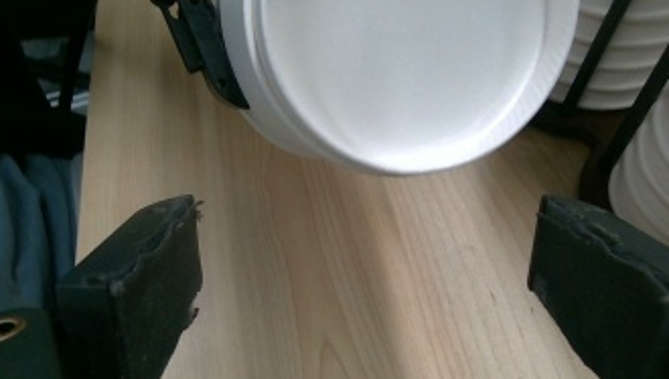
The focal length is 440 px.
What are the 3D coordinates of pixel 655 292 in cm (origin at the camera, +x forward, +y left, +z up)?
(6.4, -4.7, -1.5)

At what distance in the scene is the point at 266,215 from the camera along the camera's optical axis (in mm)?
243

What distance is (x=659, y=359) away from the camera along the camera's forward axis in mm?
64

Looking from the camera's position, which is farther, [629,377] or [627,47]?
[627,47]

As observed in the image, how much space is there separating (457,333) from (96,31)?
1.146 ft

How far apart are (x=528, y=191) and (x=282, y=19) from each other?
16.9cm

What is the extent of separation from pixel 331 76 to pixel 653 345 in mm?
90

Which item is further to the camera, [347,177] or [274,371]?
[347,177]

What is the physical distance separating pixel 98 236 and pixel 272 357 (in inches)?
5.02

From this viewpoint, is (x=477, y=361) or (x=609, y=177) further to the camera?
(x=609, y=177)

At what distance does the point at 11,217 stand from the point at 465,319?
254 mm

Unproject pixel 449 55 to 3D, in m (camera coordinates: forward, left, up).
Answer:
(0.122, -0.031, 0.037)

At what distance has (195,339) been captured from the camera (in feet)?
0.691

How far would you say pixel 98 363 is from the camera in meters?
0.064

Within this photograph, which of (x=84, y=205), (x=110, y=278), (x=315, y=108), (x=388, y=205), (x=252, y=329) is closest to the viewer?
(x=110, y=278)

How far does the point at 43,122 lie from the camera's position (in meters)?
0.337

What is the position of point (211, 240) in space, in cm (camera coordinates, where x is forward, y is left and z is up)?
(23.9, 6.7, -2.8)

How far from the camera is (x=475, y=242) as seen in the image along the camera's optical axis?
219 millimetres

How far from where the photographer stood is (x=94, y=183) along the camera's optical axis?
27.1cm

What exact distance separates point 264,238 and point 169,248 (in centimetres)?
15.8

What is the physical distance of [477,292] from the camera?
0.206 metres

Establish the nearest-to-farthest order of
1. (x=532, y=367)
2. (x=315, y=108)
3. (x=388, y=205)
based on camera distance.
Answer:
(x=315, y=108) < (x=532, y=367) < (x=388, y=205)

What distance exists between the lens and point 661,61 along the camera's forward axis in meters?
0.167
